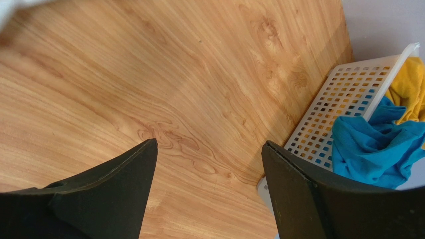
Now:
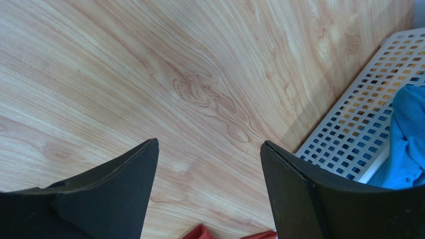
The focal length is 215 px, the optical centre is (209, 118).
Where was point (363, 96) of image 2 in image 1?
[315, 123]
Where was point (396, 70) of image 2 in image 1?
[338, 99]
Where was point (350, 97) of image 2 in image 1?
[305, 123]
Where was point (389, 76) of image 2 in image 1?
[333, 104]
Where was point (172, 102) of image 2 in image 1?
hidden
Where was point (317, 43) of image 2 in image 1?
[266, 82]
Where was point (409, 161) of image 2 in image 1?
hidden
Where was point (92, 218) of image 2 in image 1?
on the gripper
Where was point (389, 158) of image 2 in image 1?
hidden
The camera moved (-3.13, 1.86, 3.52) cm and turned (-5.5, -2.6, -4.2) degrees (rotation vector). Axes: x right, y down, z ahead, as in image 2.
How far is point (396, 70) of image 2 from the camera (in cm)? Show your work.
Same point in image 1: (338, 99)
Lens distortion: small
Without the rotation = (338, 99) rotated by (5.5, 2.6, 4.2) degrees = (355, 87)
Parallax in x = 355 - 396 = -41 px
Pixels from centre = 355 - 209 = 146 px
Depth = (focal length * move right - pixels from centre * move ahead) / parallax = (215 * (-3.13) - 146 * 3.52) / (-41) = (-672.95 - 513.92) / (-41) = -1186.87 / (-41) = 28.9 cm
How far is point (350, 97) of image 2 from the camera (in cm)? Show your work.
Same point in image 1: (305, 123)
Lens distortion: small
Without the rotation = (305, 123) rotated by (5.5, 2.6, 4.2) degrees = (317, 110)
Parallax in x = 317 - 350 = -33 px
Pixels from centre = 317 - 209 = 108 px
Depth = (focal length * move right - pixels from centre * move ahead) / parallax = (215 * (-3.13) - 108 * 3.52) / (-33) = (-672.95 - 380.16) / (-33) = -1053.11 / (-33) = 31.9 cm
